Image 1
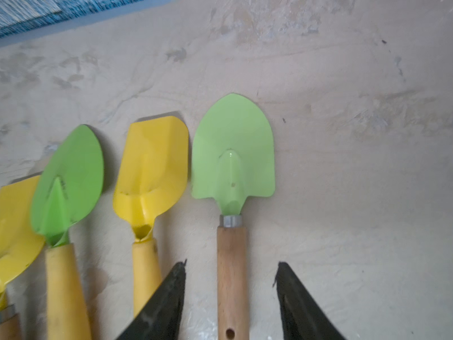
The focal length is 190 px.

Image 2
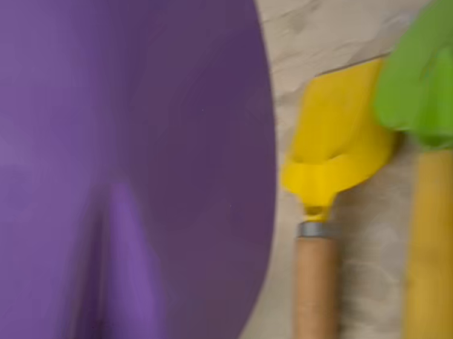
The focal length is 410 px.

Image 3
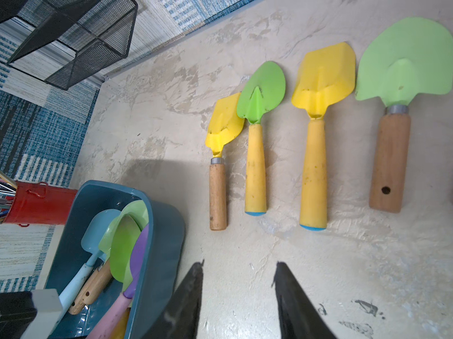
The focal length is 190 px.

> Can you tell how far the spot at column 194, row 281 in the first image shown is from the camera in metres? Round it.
~0.16 metres
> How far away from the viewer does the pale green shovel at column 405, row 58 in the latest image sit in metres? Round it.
~0.17 metres
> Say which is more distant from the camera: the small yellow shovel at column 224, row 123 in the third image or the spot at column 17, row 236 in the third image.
The spot at column 17, row 236 in the third image
